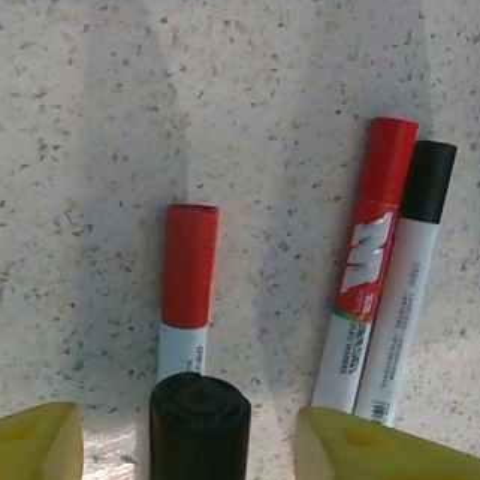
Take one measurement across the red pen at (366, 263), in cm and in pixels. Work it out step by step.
Actual size ≈ 1.4 cm
Edges: (346, 259), (384, 268)
Size in pixels = √((384 - 346)² + (268 - 259)²) = 39 px
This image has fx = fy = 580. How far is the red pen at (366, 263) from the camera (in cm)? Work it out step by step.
Distance from the camera = focal length × actual size / size in pixels = 580 × 1.4 / 39 = 20.8 cm
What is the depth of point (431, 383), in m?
0.261
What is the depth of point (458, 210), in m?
0.248
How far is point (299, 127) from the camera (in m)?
0.206
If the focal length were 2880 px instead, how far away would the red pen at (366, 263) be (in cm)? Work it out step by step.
Distance from the camera = focal length × actual size / size in pixels = 2880 × 1.4 / 39 = 103.4 cm
